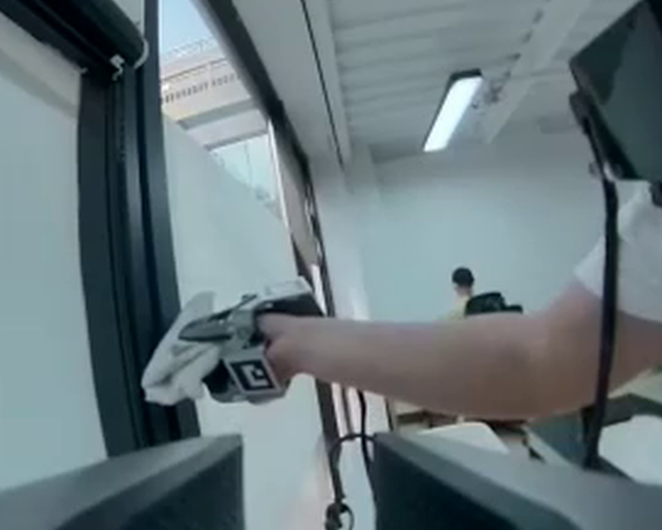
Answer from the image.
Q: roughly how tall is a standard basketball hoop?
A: about 10 feet, or 3.05 metres
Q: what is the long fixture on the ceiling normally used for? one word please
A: lighting
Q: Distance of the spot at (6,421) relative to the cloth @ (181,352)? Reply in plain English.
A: It comes to 0.192 meters.
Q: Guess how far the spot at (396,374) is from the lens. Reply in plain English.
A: 0.340 meters or so.
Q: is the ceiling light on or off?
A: the ceiling light is on.
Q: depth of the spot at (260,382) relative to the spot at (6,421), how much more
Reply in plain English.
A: Depth difference is 0.176 meters.
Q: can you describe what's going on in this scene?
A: someone is reaching out an arm and using a hand-held gripper to hold a white cloth near a dark window frame. behind them is a room with white walls and a long light on the ceiling, and another person is further back. the dark jaws of the camera's own gripper show along the bottom edge.
